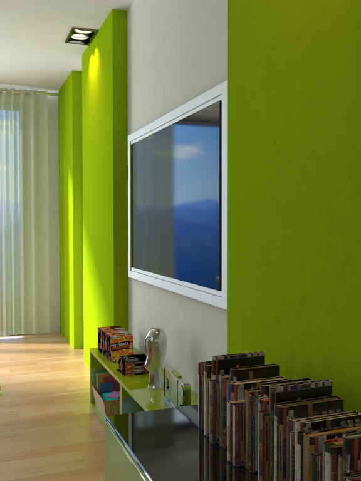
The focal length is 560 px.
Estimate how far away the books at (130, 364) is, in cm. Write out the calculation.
Endpoints: (117, 370), (147, 370)
Actual size: about 16.5 cm
Size in the image = 147 - 117 = 30 px
Depth = focal length * actual size / size in the image = 560 * 16.5 / 30 = 308.0 cm
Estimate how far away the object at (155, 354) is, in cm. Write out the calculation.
Endpoints: (156, 327), (151, 388)
Actual size: about 30.7 cm
Size in the image = sqrt((156 - 151)^2 + (388 - 327)^2) = 61 px
Depth = focal length * actual size / size in the image = 560 * 30.7 / 61 = 281.8 cm
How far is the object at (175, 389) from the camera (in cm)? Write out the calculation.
Endpoints: (175, 369), (175, 407)
Actual size: about 16.5 cm
Size in the image = 407 - 369 = 38 px
Depth = focal length * actual size / size in the image = 560 * 16.5 / 38 = 243.2 cm
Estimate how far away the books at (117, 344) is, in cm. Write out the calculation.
Endpoints: (115, 326), (115, 362)
Actual size: about 22.5 cm
Size in the image = 362 - 326 = 36 px
Depth = focal length * actual size / size in the image = 560 * 22.5 / 36 = 350.0 cm
